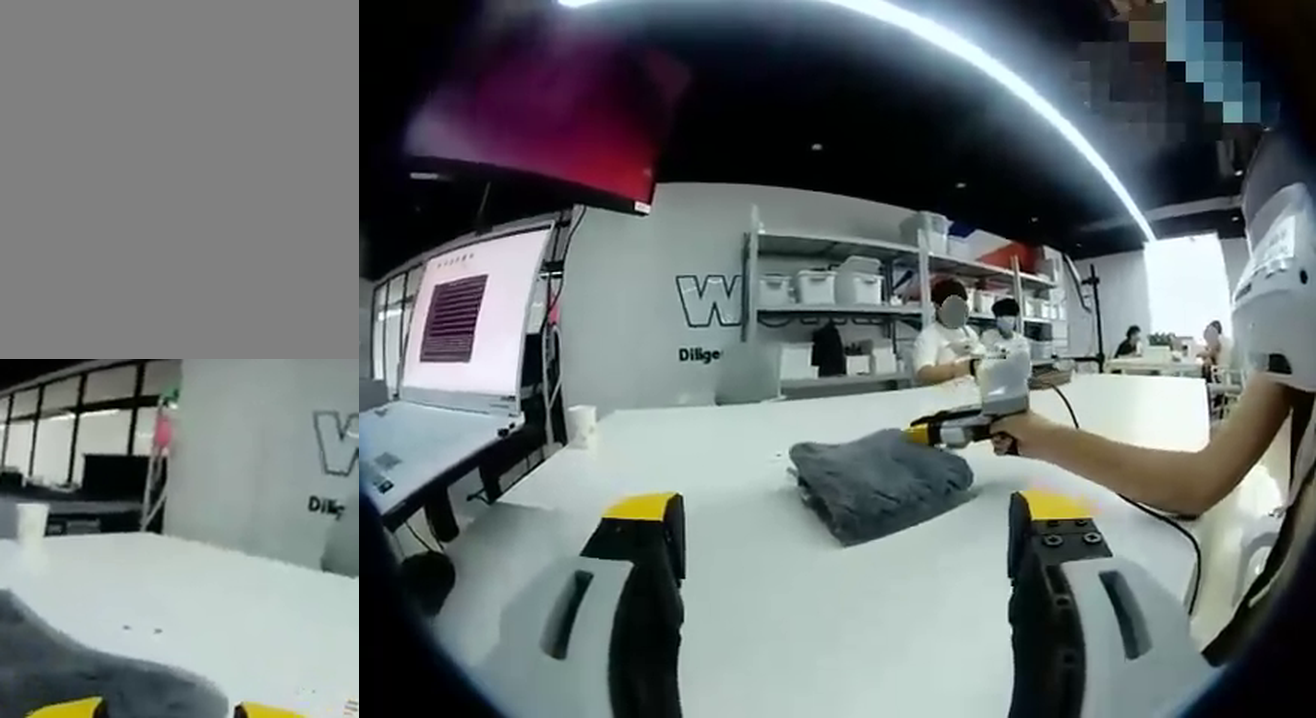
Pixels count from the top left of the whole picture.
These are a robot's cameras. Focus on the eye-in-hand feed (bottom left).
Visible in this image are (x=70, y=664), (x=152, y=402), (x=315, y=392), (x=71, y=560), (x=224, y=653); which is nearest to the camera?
(x=70, y=664)

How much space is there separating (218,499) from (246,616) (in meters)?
2.447

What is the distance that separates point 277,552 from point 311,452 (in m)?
0.804

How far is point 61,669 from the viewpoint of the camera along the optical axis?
15.9 cm

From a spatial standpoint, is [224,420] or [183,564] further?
[224,420]

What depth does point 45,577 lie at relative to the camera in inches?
18.98

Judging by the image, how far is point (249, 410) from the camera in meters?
2.637

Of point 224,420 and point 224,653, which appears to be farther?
point 224,420

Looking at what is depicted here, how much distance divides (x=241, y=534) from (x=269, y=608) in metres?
2.293

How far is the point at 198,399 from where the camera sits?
9.477ft

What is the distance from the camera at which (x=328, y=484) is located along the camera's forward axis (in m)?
2.320

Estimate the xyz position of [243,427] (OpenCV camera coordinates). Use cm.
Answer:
(52.3, -90.1, 267.7)

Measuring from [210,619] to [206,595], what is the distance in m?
0.097

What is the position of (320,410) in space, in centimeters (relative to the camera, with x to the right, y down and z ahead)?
(106.9, -95.4, 232.2)

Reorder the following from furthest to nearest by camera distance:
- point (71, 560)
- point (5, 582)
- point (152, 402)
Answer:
point (152, 402)
point (71, 560)
point (5, 582)

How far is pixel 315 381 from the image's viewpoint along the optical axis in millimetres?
2322

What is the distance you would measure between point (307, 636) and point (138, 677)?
284mm

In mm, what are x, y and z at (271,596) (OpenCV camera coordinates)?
(147, 93, 536)

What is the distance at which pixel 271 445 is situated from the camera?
2.558 m

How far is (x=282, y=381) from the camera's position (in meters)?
2.469

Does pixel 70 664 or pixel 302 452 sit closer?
pixel 70 664

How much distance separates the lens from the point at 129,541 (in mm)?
906

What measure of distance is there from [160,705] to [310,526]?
97.35 inches
